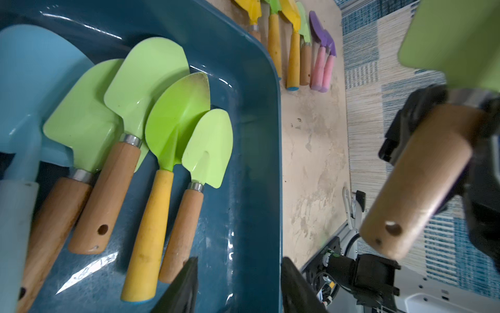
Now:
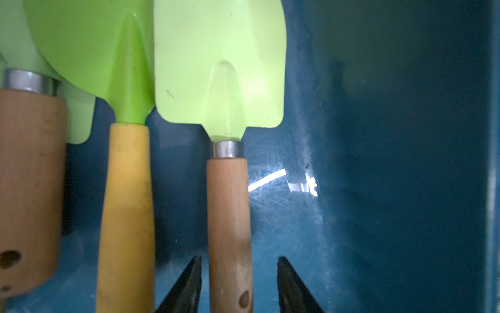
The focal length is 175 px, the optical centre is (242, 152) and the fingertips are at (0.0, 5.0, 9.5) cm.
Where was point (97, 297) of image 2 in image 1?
[139, 258]
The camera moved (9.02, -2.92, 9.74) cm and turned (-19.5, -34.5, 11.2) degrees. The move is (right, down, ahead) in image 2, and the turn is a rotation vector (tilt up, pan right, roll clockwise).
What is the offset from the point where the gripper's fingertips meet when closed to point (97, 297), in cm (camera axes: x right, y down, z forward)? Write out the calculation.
Match in image 1: (139, 258)
Lens distortion: small
Without the rotation = (139, 258) rotated by (19.5, 34.5, -11.2) degrees = (271, 185)
Parallax in x = 271 - 97 = 174 px
Pixels from centre = 271 - 242 = 29 px
Depth = (focal length × move right - pixels from centre × move ahead) / parallax = (175 × 9.02 - 29 × 9.74) / 174 = (1578.5 - 282.46) / 174 = 1296.04 / 174 = 7.4 cm
Right of the camera ≈ -6.1 cm
Down from the camera ≈ 5.7 cm
From the fingertips = (right, down, depth) - fingertips = (-6.1, 5.7, 7.4) - (0.0, 5.0, 9.5) = (-6.1, 0.7, -2.1) cm
Between the fingers? no
